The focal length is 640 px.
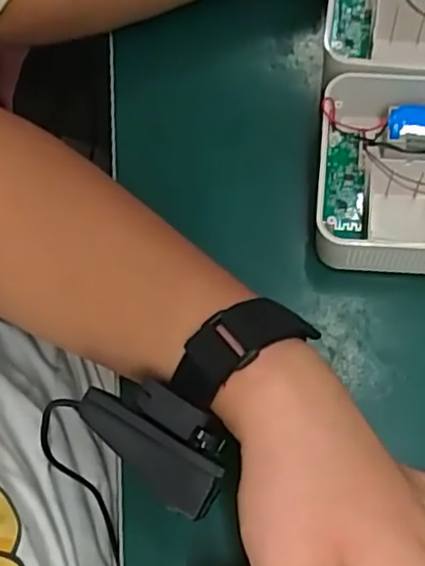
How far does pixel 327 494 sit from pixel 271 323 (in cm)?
7.5

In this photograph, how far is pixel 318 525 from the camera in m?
0.236

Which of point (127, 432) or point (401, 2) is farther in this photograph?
point (401, 2)

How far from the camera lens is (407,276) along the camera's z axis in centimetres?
36.1

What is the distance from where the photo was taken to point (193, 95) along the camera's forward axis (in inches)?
17.05

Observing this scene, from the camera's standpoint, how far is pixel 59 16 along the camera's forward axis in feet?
1.314

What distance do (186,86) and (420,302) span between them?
0.668 ft

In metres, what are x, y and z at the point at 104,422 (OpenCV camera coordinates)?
(-0.046, 0.061, 0.277)

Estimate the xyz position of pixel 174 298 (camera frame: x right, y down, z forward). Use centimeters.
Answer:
(-1.6, 0.8, 28.8)

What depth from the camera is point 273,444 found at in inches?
9.78

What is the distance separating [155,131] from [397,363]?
21.9 cm

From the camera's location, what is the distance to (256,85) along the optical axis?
0.422 metres

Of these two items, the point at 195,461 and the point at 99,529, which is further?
the point at 99,529

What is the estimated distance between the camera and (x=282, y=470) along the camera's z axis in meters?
0.245

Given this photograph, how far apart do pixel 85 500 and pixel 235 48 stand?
30.3 cm

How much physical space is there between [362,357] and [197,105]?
197 mm

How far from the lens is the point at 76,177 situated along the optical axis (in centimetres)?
33.6

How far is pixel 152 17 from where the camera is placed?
0.424 m

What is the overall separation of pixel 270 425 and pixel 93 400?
0.079 m

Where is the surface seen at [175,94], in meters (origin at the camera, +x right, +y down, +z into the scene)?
(-0.022, -0.118, 0.435)
